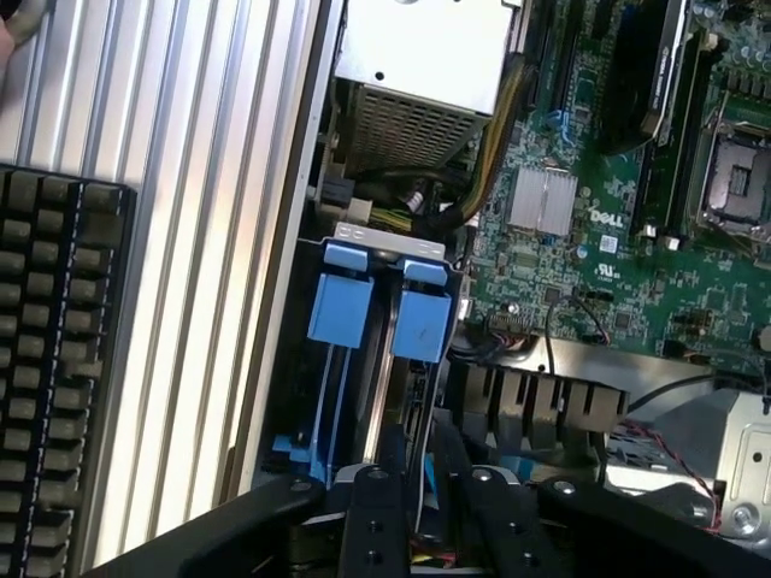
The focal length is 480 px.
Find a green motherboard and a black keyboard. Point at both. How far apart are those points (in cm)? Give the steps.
Green motherboard: at (696, 294), depth ≈ 36.0 cm
Black keyboard: at (65, 225), depth ≈ 29.0 cm
Gap across the image ≈ 43.8 cm
Depth gap = 36.0 - 29.0 = 7.0 cm
Straight-line distance = √(gap across the image² + depth gap²) = √(43.8² + 7.0²) = 44.4 cm
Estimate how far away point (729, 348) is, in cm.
36.5
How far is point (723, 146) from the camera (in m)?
0.355
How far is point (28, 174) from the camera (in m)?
0.286
